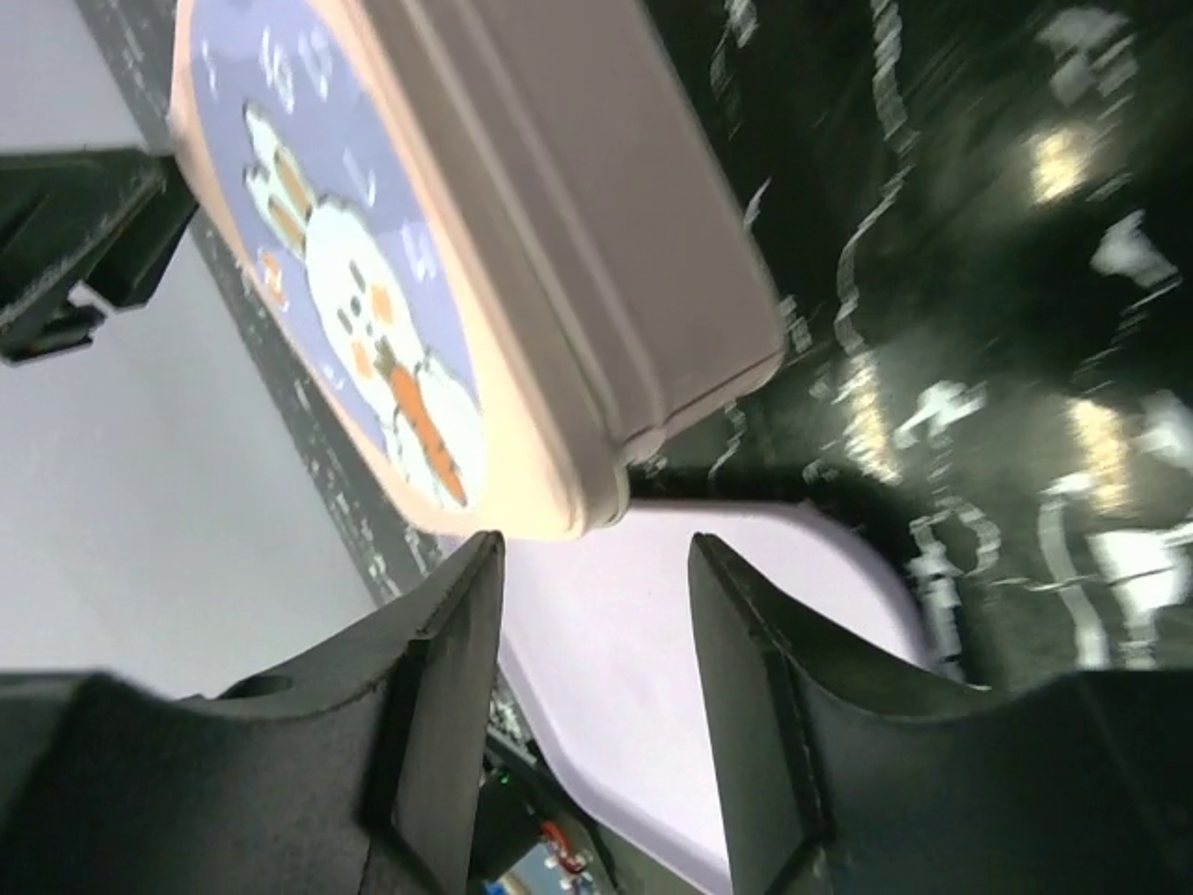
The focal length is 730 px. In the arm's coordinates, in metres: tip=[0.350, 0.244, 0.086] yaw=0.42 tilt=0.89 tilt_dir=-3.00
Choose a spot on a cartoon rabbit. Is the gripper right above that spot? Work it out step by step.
Cartoon rabbit: pixel (424, 409)
Going straight down, the gripper lands at: (819, 416)
Gap right in the picture ~ -0.088 m
Gap up in the picture ~ -0.013 m
Picture right, in the arm's axes = (cos(yaw), sin(yaw)) = (cos(0.42), sin(0.42)) = (0.913, 0.408)
Picture up, in the arm's axes = (-sin(yaw), cos(yaw)) = (-0.408, 0.913)
Move = gap right * picture right + gap up * picture up = -0.088 * (0.913, 0.408) + (-0.013) * (-0.408, 0.913) = (-0.075, -0.048) m
Goal = tip + move = (0.350, 0.244) + (-0.075, -0.048) = (0.275, 0.196) m
Distance to move = sqrt((-0.075)**2 + (-0.048)**2) = 0.089 m
Lined up (within 0.02 m)? 0.089 >= 0.02, so no
